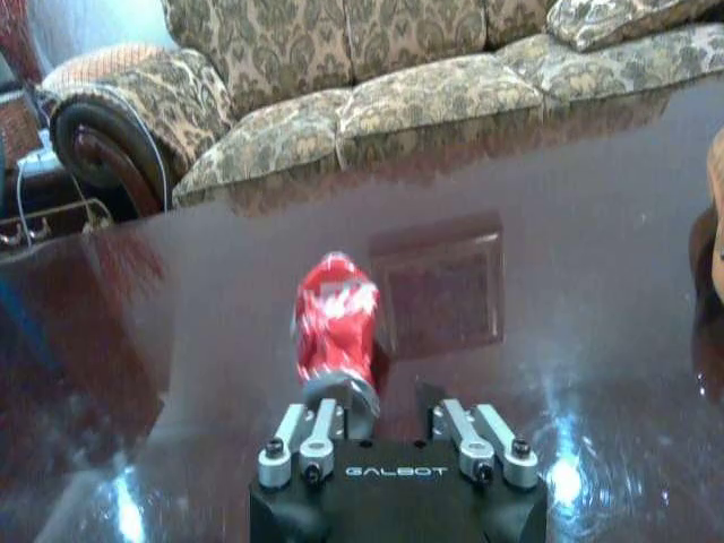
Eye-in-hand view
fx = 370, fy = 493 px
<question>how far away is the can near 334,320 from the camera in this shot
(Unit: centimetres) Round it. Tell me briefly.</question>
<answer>Roughly 27cm from the viewpoint.</answer>
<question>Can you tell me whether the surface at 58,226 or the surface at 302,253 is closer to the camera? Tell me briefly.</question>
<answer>That would be the surface at 302,253.</answer>
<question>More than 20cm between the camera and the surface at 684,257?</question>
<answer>Yes.</answer>
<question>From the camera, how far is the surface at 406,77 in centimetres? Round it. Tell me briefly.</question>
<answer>127cm from the camera.</answer>
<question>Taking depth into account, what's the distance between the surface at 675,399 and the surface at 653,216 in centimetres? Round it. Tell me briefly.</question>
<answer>Straight line: 19cm.</answer>
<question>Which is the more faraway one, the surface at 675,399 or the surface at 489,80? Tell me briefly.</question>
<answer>Probably the surface at 489,80.</answer>
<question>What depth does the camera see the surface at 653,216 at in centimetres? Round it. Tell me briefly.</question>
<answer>It's roughly 36cm from the lens.</answer>
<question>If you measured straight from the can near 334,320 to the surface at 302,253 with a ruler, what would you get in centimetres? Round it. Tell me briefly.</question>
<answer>~21cm</answer>
